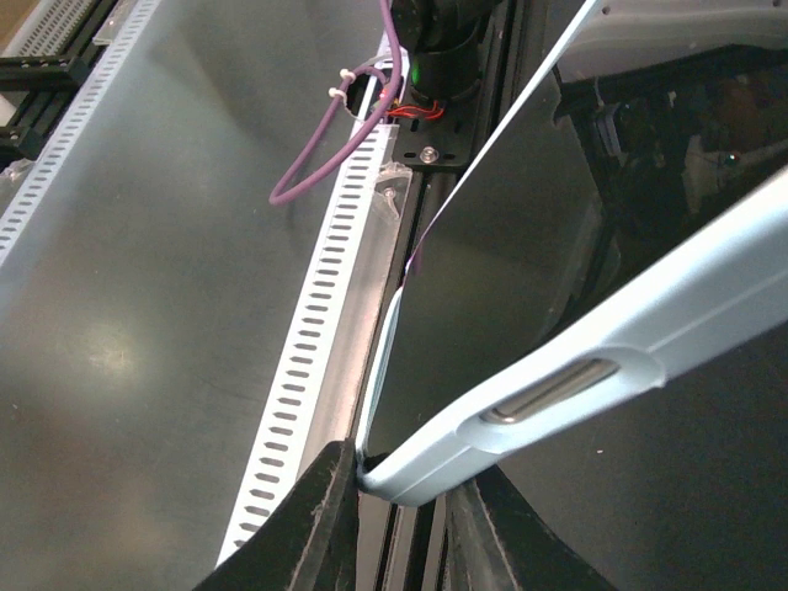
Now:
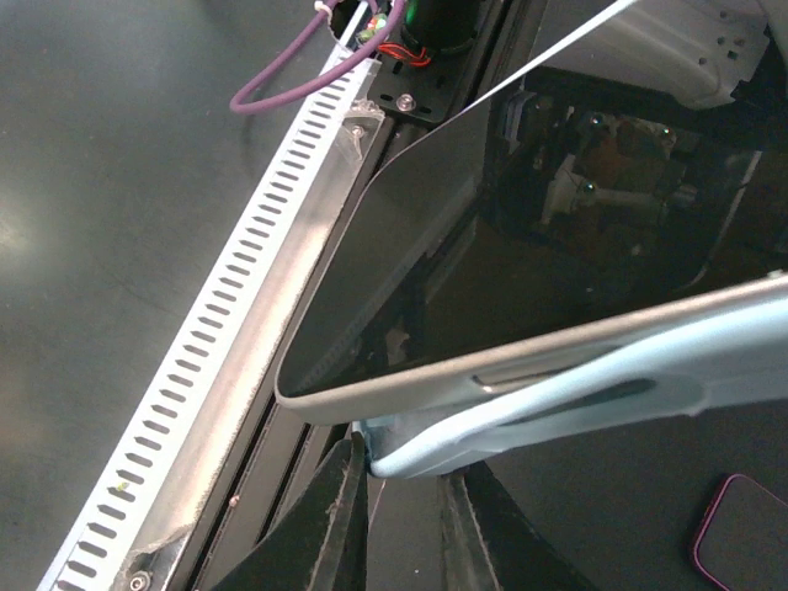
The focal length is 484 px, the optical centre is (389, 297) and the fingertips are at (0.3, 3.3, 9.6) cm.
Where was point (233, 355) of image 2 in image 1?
[315, 428]
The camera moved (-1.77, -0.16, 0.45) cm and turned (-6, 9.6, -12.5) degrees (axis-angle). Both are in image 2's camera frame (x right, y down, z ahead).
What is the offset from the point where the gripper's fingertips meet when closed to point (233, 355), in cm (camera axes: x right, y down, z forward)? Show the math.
Same point in image 1: (315, 428)
Lens distortion: small
Without the rotation = (315, 428) rotated by (6, -9.6, 12.5) degrees = (210, 351)
Shift in x = 210 - 233 = -23 px
Pixels from centre = 210 - 389 = -179 px
Depth = (focal length · move right - pixels from centre · move ahead) / shift = (484 · (-1.77) - (-179) · 0.45) / (-23) = (-856.68 - (-80.55)) / (-23) = -776.13 / (-23) = 33.7 cm
Right of the camera = (x - centre x) · depth / focal length = (233 - 389) · 33.7 / 484 = -10.9 cm
Down from the camera = (y - centre y) · depth / focal length = (355 - 297) · 33.7 / 484 = 4.0 cm
Offset = (right, down, depth) - fingertips = (-10.9, 4.0, 33.7) - (0.3, 3.3, 9.6) = (-11.2, 0.7, 24.1) cm
If I closed now, would that point be between the fingertips? no
